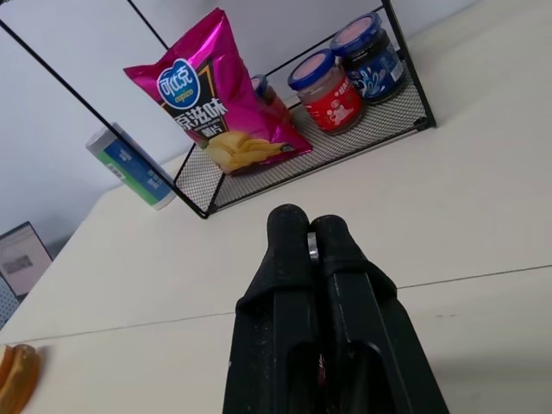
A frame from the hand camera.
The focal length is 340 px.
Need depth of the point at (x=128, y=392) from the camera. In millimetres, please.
I'd estimate 323 mm.
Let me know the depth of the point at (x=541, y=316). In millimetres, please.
176 mm from the camera.
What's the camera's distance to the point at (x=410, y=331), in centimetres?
I'd say 6.3 cm.
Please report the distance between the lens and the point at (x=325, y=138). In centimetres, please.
I'd estimate 42.5 cm.
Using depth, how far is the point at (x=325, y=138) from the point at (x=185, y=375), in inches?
It's about 11.9 in.
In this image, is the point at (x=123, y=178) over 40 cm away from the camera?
yes
